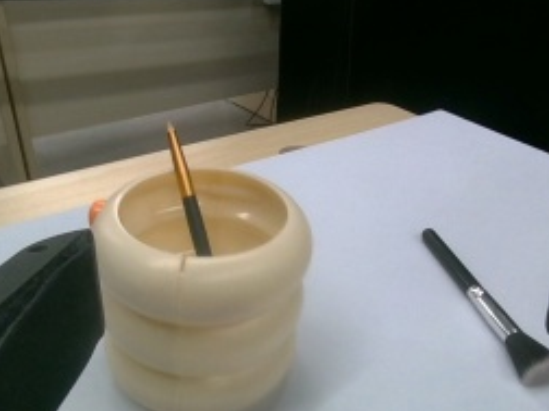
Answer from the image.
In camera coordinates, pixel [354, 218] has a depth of 0.410 meters.
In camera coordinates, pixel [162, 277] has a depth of 0.188 meters.
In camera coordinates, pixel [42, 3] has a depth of 1.277 meters.
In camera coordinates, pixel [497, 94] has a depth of 1.084 meters.
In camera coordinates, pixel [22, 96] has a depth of 1.340 meters.
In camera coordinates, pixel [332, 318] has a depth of 0.304 meters.
